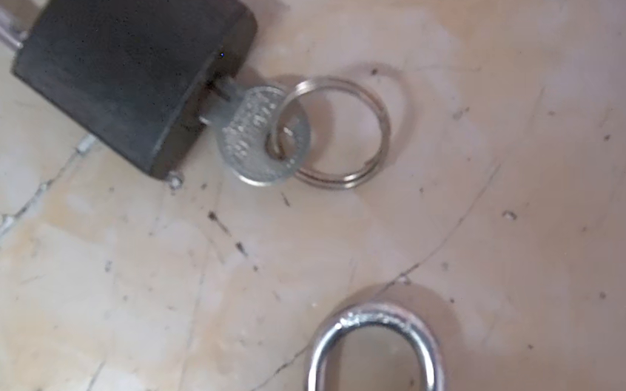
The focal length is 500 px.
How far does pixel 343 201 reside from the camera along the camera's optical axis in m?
0.10

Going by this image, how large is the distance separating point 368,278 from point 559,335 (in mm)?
38

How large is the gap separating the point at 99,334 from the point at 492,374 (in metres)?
0.08

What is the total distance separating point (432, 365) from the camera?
0.09 meters

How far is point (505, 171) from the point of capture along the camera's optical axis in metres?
0.09

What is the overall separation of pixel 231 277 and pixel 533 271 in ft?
0.19

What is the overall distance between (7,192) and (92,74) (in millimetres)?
32

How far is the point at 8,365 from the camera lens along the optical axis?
0.10 m

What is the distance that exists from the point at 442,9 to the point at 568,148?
0.03 metres

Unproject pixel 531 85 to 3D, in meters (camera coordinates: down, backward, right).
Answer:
(-0.019, -0.093, 0.041)

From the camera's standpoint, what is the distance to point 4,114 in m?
0.10

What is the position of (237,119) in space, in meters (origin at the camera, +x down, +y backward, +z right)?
(-0.012, -0.091, -0.013)

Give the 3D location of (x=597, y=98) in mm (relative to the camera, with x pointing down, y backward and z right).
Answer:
(-17, -92, 53)

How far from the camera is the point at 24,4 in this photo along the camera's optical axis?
10.3cm

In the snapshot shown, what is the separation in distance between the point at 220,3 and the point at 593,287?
8.2 centimetres

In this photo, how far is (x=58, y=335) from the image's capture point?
9.8 centimetres

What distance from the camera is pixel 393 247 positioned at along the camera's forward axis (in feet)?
0.31

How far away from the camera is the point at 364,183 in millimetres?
94
